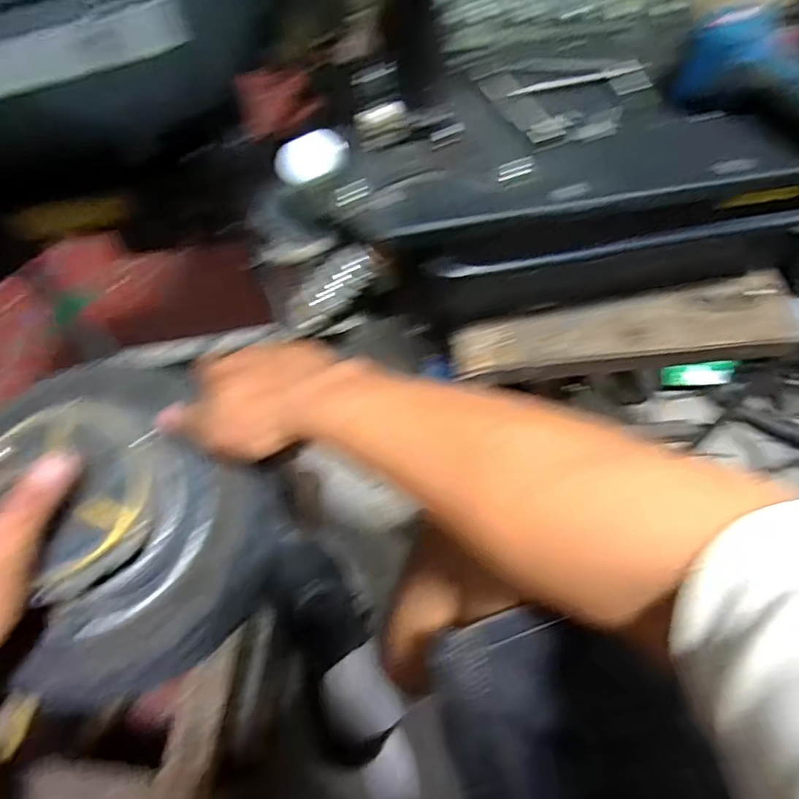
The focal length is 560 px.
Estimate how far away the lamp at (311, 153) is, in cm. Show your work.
Edge pixels: (275, 172), (348, 142)
Real size ≈ 5.8 cm
Size in pixels = √((348 − 275)² + (172 − 142)²) = 79 px
Distance = focal length × real size ÷ size in pixels = 560 × 5.8 ÷ 79 = 41.1 cm
